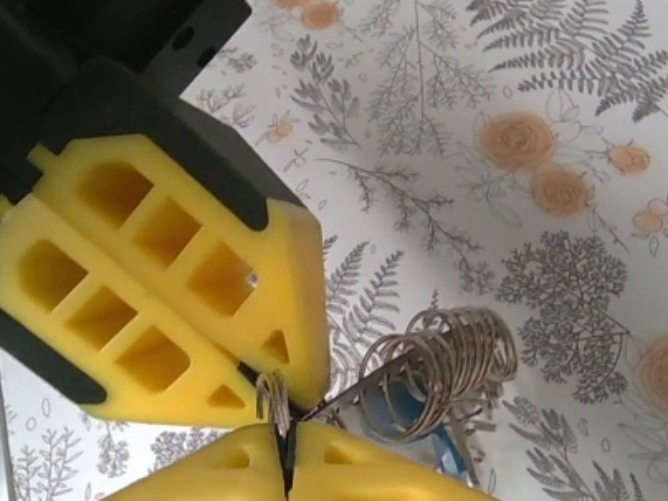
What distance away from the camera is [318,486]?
0.074m

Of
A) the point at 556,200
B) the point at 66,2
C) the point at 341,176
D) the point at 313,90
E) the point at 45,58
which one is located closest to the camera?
the point at 45,58

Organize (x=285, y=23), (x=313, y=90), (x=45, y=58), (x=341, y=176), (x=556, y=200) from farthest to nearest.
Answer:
(x=285, y=23) > (x=313, y=90) > (x=341, y=176) > (x=556, y=200) > (x=45, y=58)

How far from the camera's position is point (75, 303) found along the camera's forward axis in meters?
0.107

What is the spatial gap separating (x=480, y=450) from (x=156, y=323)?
21.6cm

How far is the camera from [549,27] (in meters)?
0.402

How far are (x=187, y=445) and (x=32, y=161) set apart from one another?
24.2cm

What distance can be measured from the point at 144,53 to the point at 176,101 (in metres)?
0.038

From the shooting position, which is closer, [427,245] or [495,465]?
[495,465]

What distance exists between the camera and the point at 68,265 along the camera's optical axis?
113 millimetres

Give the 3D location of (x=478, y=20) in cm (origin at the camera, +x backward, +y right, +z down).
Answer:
(-41.7, 9.3, -14.8)

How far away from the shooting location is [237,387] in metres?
0.114

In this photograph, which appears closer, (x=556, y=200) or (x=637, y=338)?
(x=637, y=338)

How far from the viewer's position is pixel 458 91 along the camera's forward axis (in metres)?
0.391

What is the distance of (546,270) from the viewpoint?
325 millimetres

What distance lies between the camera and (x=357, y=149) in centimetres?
38.5

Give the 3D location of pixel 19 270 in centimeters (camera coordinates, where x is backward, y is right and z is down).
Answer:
(-10.6, -5.3, 0.3)

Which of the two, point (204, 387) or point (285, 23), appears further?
point (285, 23)

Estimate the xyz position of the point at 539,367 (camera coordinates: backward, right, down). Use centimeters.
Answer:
(-30.2, 9.2, 5.2)

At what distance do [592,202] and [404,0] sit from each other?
0.199 meters

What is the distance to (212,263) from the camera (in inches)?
4.33

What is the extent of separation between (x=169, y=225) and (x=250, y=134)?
309 millimetres

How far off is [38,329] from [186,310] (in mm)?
26
